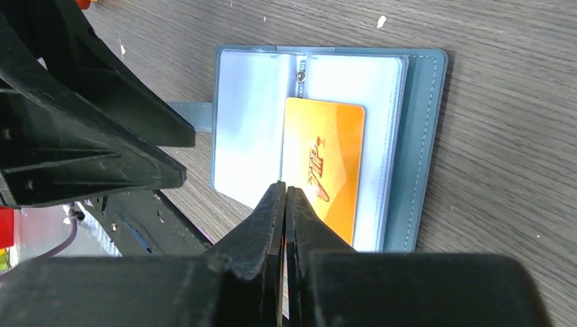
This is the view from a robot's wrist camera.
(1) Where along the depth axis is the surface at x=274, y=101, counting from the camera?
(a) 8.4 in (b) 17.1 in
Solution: (a) 8.4 in
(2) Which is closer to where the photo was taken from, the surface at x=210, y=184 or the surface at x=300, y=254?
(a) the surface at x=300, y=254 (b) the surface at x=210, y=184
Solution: (a) the surface at x=300, y=254
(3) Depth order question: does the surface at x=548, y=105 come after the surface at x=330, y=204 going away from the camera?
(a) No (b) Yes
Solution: (a) No
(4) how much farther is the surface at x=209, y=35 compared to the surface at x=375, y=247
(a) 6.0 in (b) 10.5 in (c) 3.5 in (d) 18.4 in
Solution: (c) 3.5 in
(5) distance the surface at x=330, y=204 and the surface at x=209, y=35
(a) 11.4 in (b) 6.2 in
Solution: (b) 6.2 in
